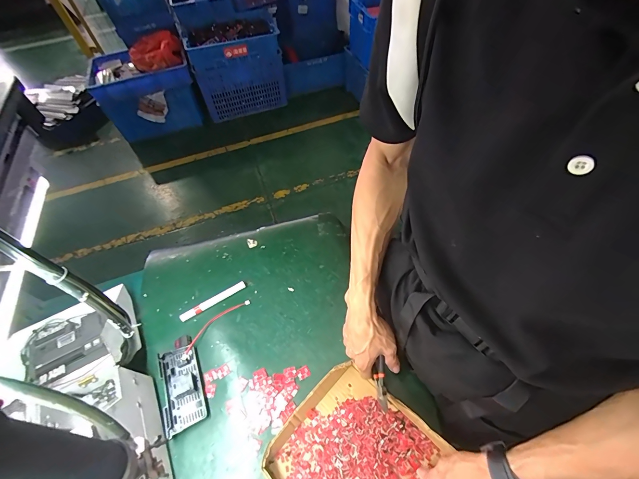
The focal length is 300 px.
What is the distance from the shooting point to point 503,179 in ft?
0.677

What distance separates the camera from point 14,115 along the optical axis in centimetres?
33.8

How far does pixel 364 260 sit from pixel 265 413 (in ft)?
1.079

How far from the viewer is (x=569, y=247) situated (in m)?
0.198

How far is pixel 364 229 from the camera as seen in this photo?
1.541ft

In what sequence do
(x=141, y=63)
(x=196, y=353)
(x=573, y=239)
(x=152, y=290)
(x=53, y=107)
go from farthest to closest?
1. (x=53, y=107)
2. (x=141, y=63)
3. (x=152, y=290)
4. (x=196, y=353)
5. (x=573, y=239)

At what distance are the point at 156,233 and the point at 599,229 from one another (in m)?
1.904

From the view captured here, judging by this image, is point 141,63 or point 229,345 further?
point 141,63

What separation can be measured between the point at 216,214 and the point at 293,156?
2.074ft

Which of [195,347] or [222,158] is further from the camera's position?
[222,158]

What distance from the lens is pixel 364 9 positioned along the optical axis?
5.599 ft

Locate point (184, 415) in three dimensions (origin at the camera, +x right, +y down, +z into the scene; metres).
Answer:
(-0.243, 0.316, 0.538)

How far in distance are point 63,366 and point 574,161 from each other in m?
0.760

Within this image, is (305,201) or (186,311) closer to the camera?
(186,311)

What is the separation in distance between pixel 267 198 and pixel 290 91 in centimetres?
93.7

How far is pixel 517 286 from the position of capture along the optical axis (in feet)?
0.836

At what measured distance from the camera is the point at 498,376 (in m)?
0.344

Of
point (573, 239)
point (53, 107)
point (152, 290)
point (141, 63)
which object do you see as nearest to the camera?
point (573, 239)

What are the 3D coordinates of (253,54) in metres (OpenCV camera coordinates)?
(-0.403, -1.134, 1.836)

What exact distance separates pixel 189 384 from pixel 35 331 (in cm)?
32.2

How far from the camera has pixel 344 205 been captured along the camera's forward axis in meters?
1.890

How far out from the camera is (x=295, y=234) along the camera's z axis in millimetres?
757

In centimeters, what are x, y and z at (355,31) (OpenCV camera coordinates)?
(21.6, -125.9, 180.8)
